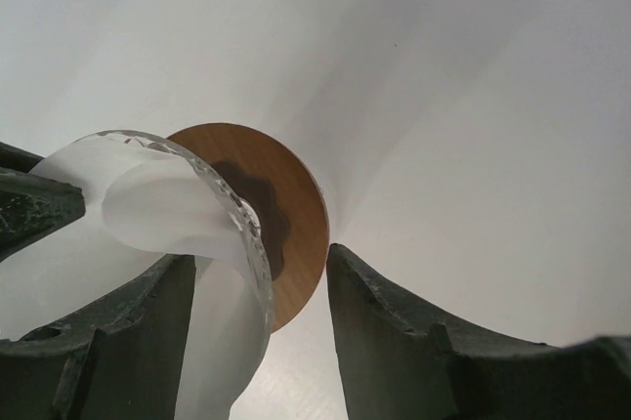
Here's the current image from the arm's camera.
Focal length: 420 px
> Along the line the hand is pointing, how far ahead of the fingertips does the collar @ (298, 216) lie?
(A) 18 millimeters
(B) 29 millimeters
B
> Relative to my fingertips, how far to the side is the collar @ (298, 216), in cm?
1.6 centimeters right
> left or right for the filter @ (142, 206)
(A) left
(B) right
A
